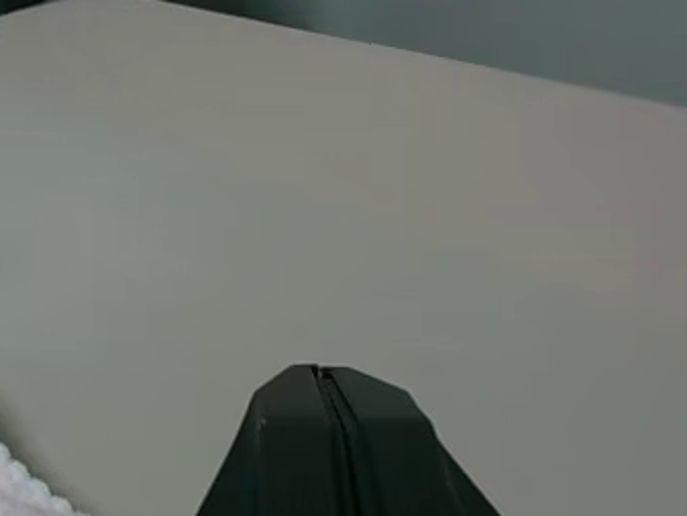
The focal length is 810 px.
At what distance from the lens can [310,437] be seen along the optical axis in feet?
0.238

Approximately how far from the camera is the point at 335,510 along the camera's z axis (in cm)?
6.5

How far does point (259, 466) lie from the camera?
0.225 ft

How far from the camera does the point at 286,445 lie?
0.234ft

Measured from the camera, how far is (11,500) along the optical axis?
19.3cm
